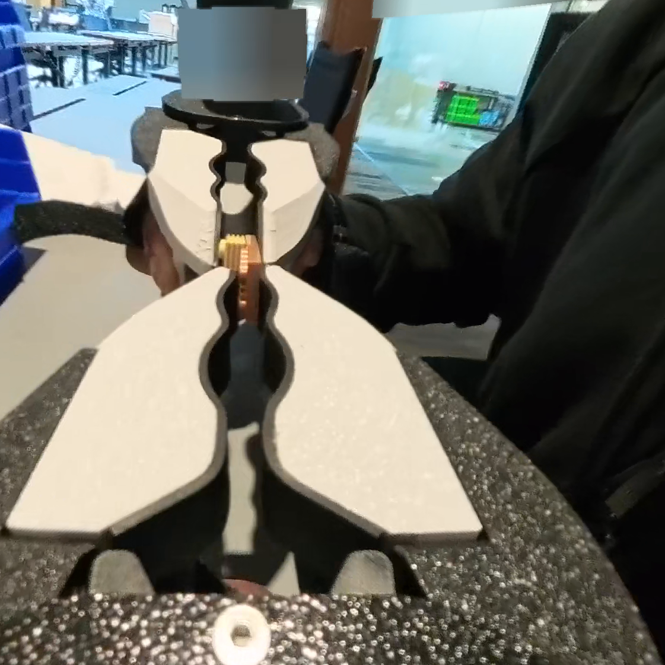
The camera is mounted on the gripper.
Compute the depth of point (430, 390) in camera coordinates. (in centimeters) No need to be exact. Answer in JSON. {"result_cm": 9}
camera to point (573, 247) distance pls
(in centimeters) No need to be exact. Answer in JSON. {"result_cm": 28}
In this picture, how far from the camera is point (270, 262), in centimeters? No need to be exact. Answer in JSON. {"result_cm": 15}
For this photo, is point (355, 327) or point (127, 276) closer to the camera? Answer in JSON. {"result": "point (355, 327)"}
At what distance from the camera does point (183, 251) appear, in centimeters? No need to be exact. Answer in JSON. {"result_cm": 15}
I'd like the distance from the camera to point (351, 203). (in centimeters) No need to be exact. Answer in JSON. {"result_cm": 37}
